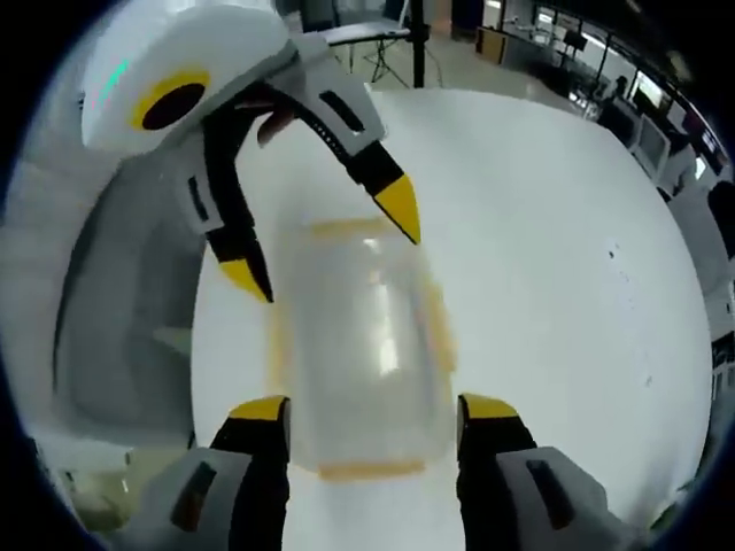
Compared with the surface at x=536, y=279, is the surface at x=232, y=102 farther from the camera?

nope

Looking at this photo, would you say the surface at x=199, y=142 is nearer to the camera than the surface at x=426, y=363?

yep

Quick check: how far is the surface at x=199, y=142 from the surface at x=426, y=363 (inches)? Round it. Leave out the unit.

9

Given the surface at x=387, y=239 and the surface at x=303, y=402, return the one closer to the camera.

surface at x=303, y=402

How far is the surface at x=268, y=209 from where the picture was taken (inches)? Round it. Leave out the unit.

12

how far apart the surface at x=536, y=279 and the surface at x=387, y=239
Use inches. Round it. Leave out the unit.

7

